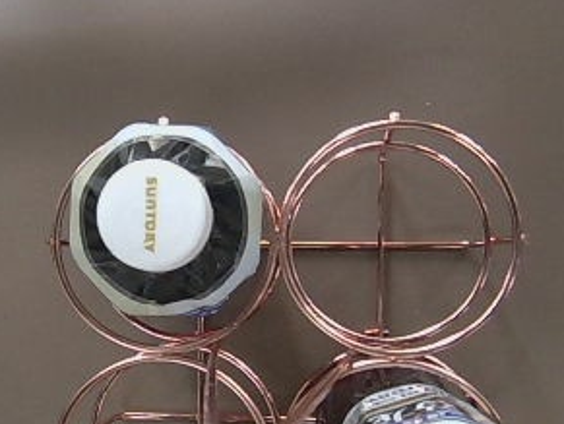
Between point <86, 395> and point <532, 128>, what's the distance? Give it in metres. 0.257
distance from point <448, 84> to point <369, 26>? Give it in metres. 0.048
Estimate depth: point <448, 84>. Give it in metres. 0.455
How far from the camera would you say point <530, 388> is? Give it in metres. 0.447
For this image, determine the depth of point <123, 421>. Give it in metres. 0.452
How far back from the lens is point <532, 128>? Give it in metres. 0.453
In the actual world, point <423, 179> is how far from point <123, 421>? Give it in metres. 0.193
